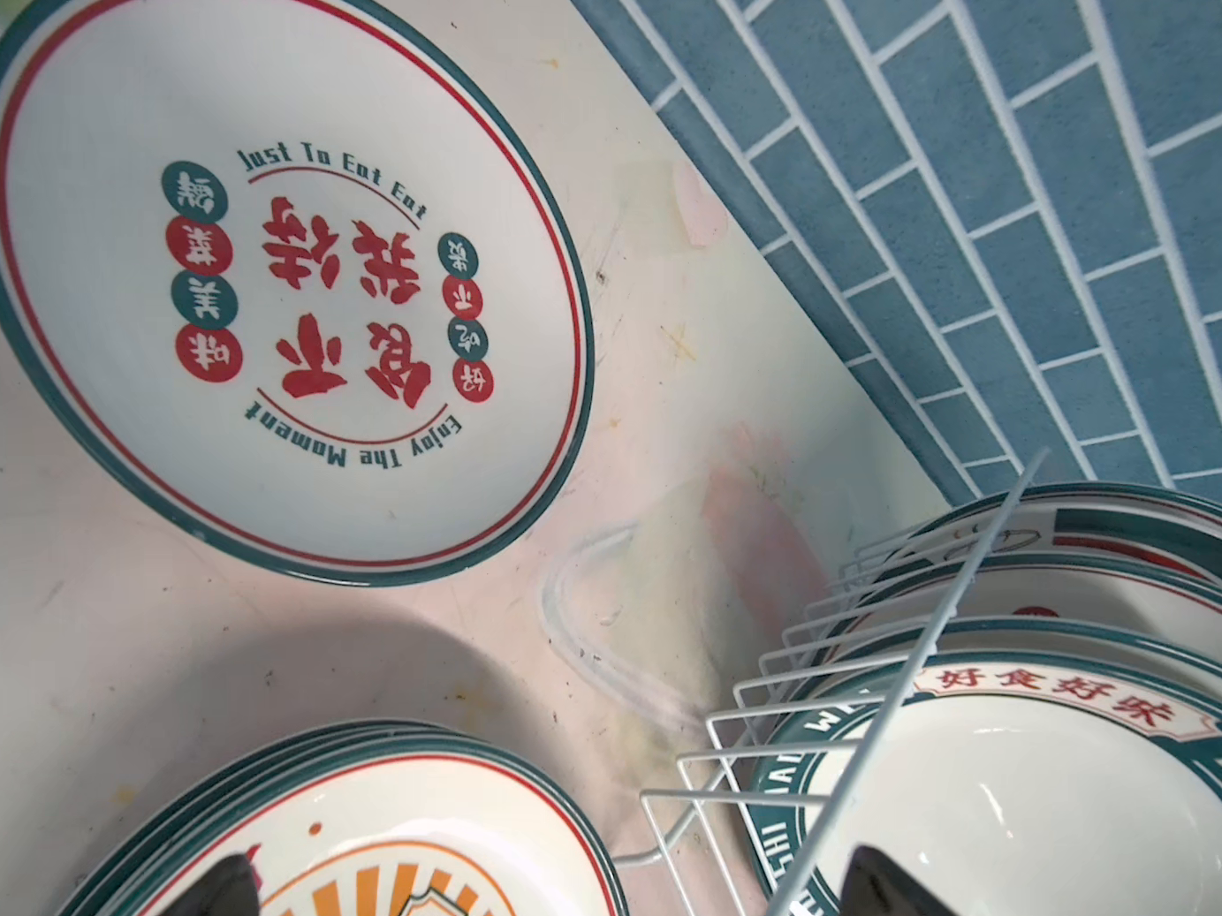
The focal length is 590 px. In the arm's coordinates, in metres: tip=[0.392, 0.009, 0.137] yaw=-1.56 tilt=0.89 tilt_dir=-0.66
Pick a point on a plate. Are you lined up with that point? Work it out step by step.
Plate: at (277, 250)
Spot straight below the gripper: (342, 787)
Offset right in the image ≈ -0.021 m
Offset up in the image ≈ 0.165 m
Image right, in the arm's axes = (cos(yaw), sin(yaw)) = (cos(-1.56), sin(-1.56)) = (0.011, -1.000)
Image up, in the arm's axes = (-sin(yaw), cos(yaw)) = (1.000, 0.011)
Move = offset right × image right + offset up × image up = -0.021 × (0.011, -1.000) + 0.165 × (1.000, 0.011) = (0.165, 0.023) m
Target = tip + move = (0.392, 0.009) + (0.165, 0.023) = (0.557, 0.032) m
Distance to move = √(0.165² + 0.023²) = 0.167 m
Lined up (within 0.02 m)? 0.167 ≥ 0.02, so no
